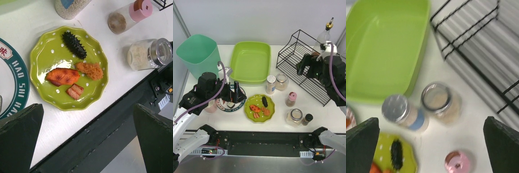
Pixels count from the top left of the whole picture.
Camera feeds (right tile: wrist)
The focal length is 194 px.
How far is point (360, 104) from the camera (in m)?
0.58
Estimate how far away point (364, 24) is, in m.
0.66
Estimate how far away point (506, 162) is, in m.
0.10
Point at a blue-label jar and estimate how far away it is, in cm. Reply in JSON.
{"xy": [404, 112], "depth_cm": 37.3}
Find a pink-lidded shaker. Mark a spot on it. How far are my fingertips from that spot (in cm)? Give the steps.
Where the fingertips would meet: at (431, 120), depth ~ 14.9 cm
Pink-lidded shaker: at (457, 162), depth ~ 35.9 cm
Ahead = object depth - fingertip depth = 35.9 - 14.9 = 21.0 cm
Right of the fingertips ~ 4.8 cm
Down from the fingertips ~ 10.3 cm
Straight-line distance = sqrt(ahead**2 + right**2 + down**2) = sqrt(21.0**2 + 4.8**2 + 10.3**2) = 23.9 cm
